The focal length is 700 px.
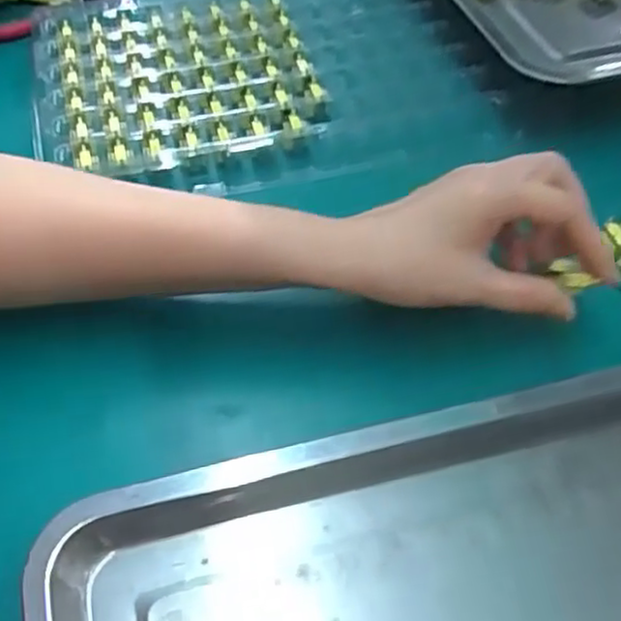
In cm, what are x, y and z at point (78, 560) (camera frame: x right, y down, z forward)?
(-10.0, 10.7, 28.0)

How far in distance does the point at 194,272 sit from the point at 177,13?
28.2 cm

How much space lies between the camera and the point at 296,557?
0.964 feet

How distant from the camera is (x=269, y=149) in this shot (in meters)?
0.451

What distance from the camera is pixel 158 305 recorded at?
386 mm

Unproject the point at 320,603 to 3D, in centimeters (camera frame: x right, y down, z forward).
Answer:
(0.4, 12.5, 28.4)

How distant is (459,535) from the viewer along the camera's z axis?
306mm

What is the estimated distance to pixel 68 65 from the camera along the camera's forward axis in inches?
19.38

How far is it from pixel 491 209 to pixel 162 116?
0.231 m

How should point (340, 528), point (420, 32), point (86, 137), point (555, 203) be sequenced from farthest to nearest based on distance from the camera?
point (420, 32) → point (86, 137) → point (555, 203) → point (340, 528)

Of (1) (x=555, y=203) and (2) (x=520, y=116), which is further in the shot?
(2) (x=520, y=116)

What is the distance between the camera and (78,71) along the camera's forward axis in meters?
0.492

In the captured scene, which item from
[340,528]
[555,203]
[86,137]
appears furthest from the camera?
[86,137]

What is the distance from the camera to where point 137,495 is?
291mm

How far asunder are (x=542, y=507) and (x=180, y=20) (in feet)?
1.367

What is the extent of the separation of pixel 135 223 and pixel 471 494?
0.200 m

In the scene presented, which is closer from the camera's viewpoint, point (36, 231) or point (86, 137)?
point (36, 231)

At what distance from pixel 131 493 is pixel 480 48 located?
0.374 m

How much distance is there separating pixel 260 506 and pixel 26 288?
0.502ft

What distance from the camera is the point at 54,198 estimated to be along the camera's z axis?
0.322 m

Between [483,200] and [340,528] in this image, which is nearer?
[340,528]

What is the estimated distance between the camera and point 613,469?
0.325 m

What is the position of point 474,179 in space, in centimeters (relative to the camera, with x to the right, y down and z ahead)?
(7.6, -6.0, 34.6)
